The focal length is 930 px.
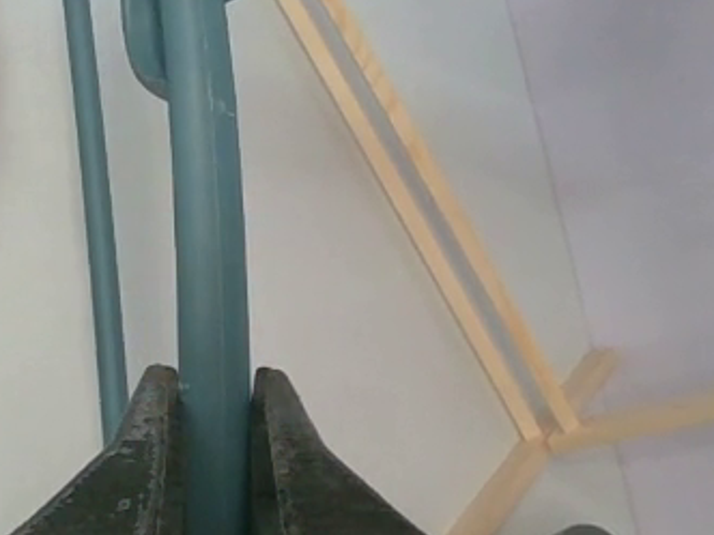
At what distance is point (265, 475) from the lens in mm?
100

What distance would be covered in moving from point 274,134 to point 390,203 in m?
0.11

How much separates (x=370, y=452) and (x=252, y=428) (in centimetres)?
46.4

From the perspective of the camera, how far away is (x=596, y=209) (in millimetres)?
824

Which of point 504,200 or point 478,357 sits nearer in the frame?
point 478,357

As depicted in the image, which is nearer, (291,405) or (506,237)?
(291,405)

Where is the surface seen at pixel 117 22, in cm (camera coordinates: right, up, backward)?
(-14.1, 14.4, -53.2)

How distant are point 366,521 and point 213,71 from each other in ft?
0.22

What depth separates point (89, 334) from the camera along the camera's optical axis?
0.45 meters

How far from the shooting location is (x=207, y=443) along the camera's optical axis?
0.11 m

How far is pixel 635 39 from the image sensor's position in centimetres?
81.7

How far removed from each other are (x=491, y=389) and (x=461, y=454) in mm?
66

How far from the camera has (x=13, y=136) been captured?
0.46 m

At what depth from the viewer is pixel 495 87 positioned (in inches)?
32.74

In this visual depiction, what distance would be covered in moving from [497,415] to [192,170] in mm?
578

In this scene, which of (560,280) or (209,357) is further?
(560,280)

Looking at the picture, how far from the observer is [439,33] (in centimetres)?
79.4

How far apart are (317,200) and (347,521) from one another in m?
0.53

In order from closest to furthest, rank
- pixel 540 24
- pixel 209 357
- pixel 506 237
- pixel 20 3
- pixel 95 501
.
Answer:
pixel 95 501, pixel 209 357, pixel 20 3, pixel 506 237, pixel 540 24

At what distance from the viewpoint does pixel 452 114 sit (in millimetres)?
766

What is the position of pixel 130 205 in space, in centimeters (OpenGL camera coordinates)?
(-12.5, 3.4, -49.9)

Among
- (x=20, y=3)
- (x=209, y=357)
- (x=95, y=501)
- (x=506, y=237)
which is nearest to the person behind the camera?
(x=95, y=501)

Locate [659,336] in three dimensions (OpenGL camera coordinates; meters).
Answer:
(0.237, -0.055, -0.774)
